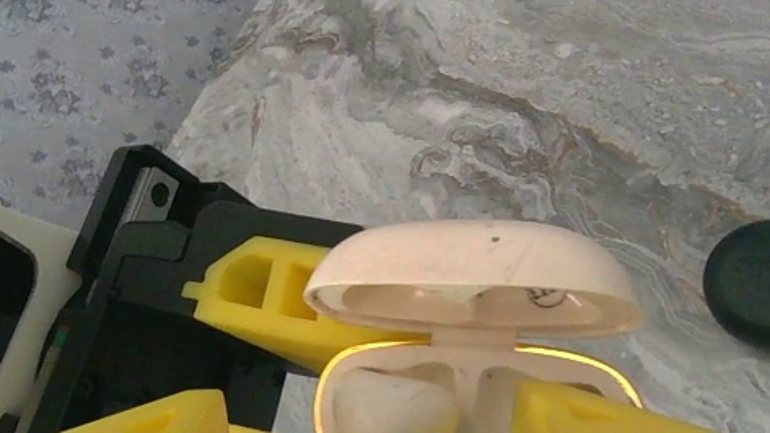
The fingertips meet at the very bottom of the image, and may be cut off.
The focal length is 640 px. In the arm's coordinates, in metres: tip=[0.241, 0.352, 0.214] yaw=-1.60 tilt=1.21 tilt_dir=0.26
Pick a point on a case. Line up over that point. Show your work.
Case: pixel (411, 269)
Spot straight below the gripper: (371, 416)
Error right in the picture ≈ 0.016 m
Error up in the picture ≈ 0.014 m
Picture right, in the arm's axes = (cos(yaw), sin(yaw)) = (cos(-1.60), sin(-1.60)) = (-0.029, -1.000)
Picture up, in the arm's axes = (-sin(yaw), cos(yaw)) = (1.000, -0.029)
Move = error right × picture right + error up × picture up = 0.016 × (-0.029, -1.000) + 0.014 × (1.000, -0.029) = (0.014, -0.016) m
New position = tip + move = (0.241, 0.352) + (0.014, -0.016) = (0.255, 0.336) m
Distance to move = √(0.014² + (-0.016)²) = 0.021 m
Lined up before moving (within 0.02 m)? 0.021 ≥ 0.02, so no
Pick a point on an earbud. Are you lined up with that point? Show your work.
Earbud: pixel (396, 420)
Spot straight below the gripper: (371, 416)
Error right in the picture ≈ 0.004 m
Error up in the picture ≈ -0.002 m
Picture right, in the arm's axes = (cos(yaw), sin(yaw)) = (cos(-1.60), sin(-1.60)) = (-0.029, -1.000)
Picture up, in the arm's axes = (-sin(yaw), cos(yaw)) = (1.000, -0.029)
Move = error right × picture right + error up × picture up = 0.004 × (-0.029, -1.000) + (-0.002) × (1.000, -0.029) = (-0.002, -0.004) m
New position = tip + move = (0.241, 0.352) + (-0.002, -0.004) = (0.239, 0.348) m
Distance to move = √((-0.002)² + (-0.004)²) = 0.004 m
Lined up (within 0.02 m)? 0.004 < 0.02, so yes
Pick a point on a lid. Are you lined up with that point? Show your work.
Lid: pixel (500, 277)
Spot straight below the gripper: (371, 416)
Error right in the picture ≈ 0.028 m
Error up in the picture ≈ 0.011 m
Picture right, in the arm's axes = (cos(yaw), sin(yaw)) = (cos(-1.60), sin(-1.60)) = (-0.029, -1.000)
Picture up, in the arm's axes = (-sin(yaw), cos(yaw)) = (1.000, -0.029)
Move = error right × picture right + error up × picture up = 0.028 × (-0.029, -1.000) + 0.011 × (1.000, -0.029) = (0.010, -0.028) m
New position = tip + move = (0.241, 0.352) + (0.010, -0.028) = (0.251, 0.324) m
Distance to move = √(0.010² + (-0.028)²) = 0.030 m
Lined up (within 0.02 m)? 0.030 ≥ 0.02, so no
